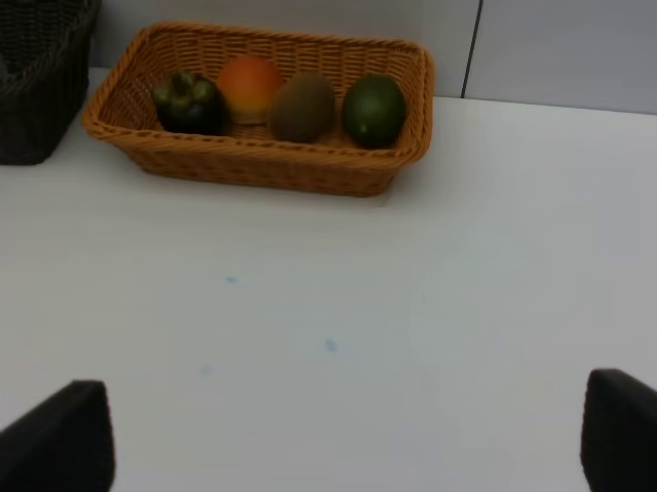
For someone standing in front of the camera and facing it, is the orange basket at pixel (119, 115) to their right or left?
right
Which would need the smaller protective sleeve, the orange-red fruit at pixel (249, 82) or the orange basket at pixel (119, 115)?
the orange-red fruit
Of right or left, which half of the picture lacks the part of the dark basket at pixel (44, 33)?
right
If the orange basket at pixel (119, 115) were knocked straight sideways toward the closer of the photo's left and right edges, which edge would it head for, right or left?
left
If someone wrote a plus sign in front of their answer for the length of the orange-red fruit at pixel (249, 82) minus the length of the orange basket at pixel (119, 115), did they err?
yes
